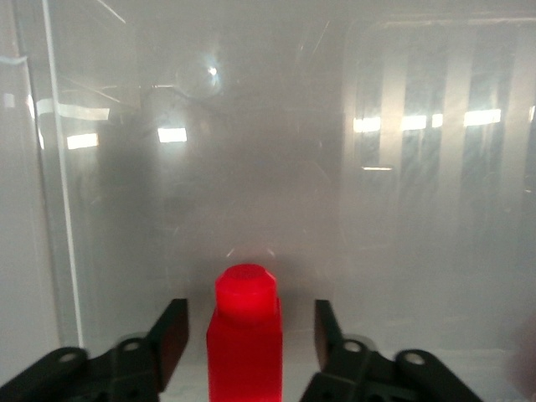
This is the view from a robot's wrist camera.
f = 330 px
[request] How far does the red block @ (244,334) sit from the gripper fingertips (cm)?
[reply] ~3.6 cm
